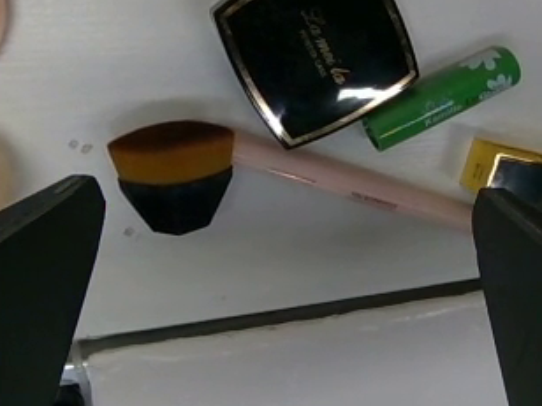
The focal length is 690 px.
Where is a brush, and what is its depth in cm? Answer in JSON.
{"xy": [176, 164], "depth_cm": 25.4}
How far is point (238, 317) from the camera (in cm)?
30.1
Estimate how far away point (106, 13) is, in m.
0.257
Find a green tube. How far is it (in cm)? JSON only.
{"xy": [490, 72], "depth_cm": 28.2}
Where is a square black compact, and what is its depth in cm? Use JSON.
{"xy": [314, 34], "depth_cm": 25.8}
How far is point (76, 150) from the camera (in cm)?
26.7
